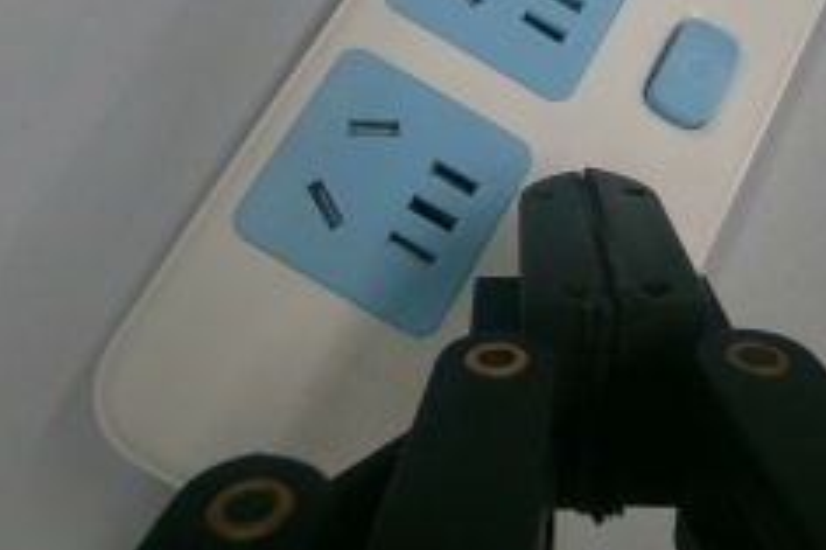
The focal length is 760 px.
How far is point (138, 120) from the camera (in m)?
0.142
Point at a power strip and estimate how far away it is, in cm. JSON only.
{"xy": [568, 26], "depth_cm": 12.5}
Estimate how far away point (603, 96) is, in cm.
12.4
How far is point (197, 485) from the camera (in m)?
0.058
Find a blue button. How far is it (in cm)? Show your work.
Location: (687, 85)
Endpoints: (664, 58), (725, 93)
Apparent size = sqrt((725 - 664)**2 + (93 - 58)**2) = 70 px
Real size ~ 1.2 cm
Depth = focal length * real size / apparent size = 760 * 1.2 / 70 = 13.0 cm
